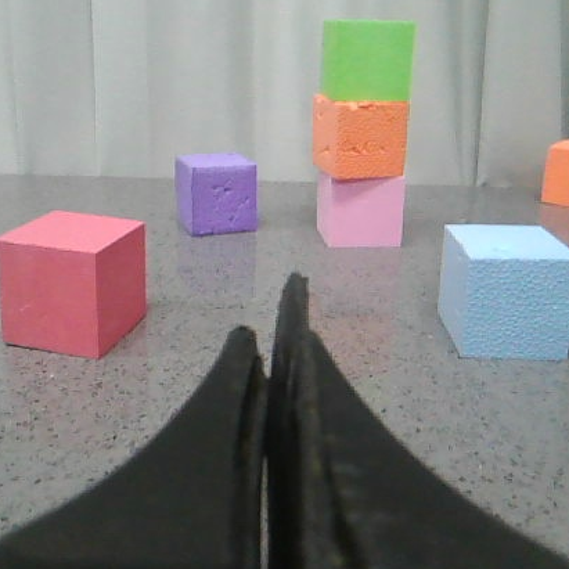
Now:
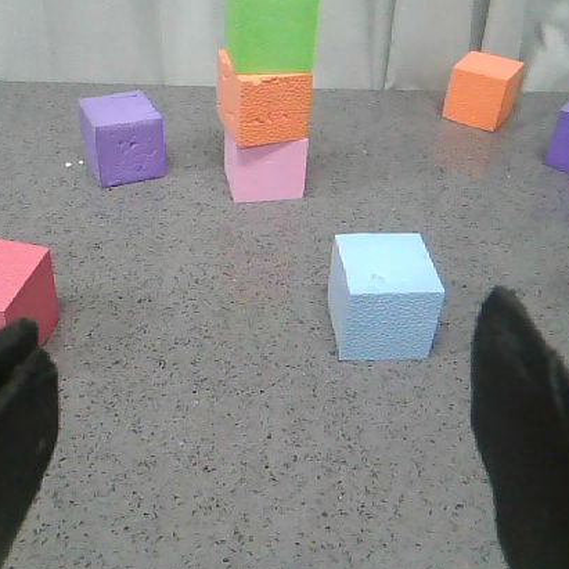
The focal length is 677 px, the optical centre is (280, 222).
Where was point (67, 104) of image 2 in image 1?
[161, 195]
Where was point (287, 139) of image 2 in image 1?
[383, 174]
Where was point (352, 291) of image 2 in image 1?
[472, 256]
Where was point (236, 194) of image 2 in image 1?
[330, 241]
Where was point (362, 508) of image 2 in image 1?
[510, 477]
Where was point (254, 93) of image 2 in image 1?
[350, 119]
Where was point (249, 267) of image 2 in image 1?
[348, 289]
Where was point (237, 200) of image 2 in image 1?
[331, 245]
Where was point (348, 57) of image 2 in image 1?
[437, 152]
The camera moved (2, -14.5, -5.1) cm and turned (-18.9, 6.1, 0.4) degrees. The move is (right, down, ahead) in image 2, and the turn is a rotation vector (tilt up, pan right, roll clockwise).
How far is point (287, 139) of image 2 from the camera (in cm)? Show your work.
In image 1: (383, 174)
Lens distortion: small
Without the rotation = (383, 174) rotated by (18.9, -6.1, -0.4) degrees = (314, -64)
Parallax in y = -64 - 139 = -203 px
Pixels from centre = -64 - 222 = -286 px
Depth = (focal length × move down - pixels from centre × move ahead) / parallax = (677 × (-14.5) - (-286) × (-5.1)) / (-203) = (-9816.5 - 1458.6) / (-203) = -11275.1 / (-203) = 55.5 cm
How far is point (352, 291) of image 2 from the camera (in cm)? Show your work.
In image 1: (472, 256)
Lens distortion: small
Without the rotation = (472, 256) rotated by (18.9, -6.1, -0.4) degrees = (401, 28)
Parallax in y = 28 - 291 = -263 px
Pixels from centre = 28 - 222 = -194 px
Depth = (focal length × move down - pixels from centre × move ahead) / parallax = (677 × (-14.5) - (-194) × (-5.1)) / (-263) = (-9816.5 - 989.4) / (-263) = -10805.9 / (-263) = 41.1 cm
